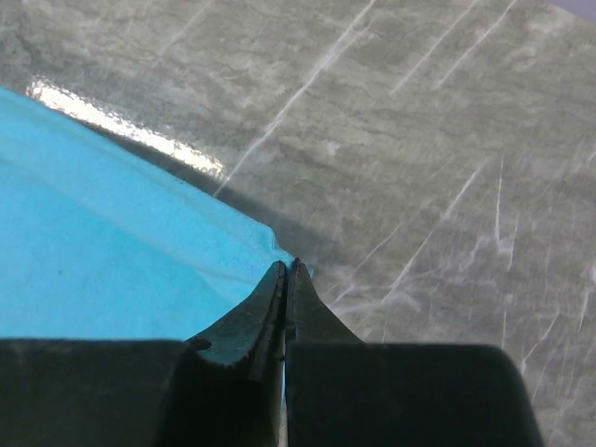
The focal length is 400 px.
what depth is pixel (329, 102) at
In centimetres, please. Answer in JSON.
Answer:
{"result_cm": 23.3}
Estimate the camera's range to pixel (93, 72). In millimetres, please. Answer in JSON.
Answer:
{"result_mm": 233}
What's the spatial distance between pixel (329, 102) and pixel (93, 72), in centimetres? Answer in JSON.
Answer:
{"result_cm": 14.0}
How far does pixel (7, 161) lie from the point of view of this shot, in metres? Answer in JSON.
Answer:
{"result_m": 0.230}
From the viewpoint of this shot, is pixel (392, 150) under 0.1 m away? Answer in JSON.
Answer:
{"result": false}
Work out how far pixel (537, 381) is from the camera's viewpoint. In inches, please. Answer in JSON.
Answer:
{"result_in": 9.4}
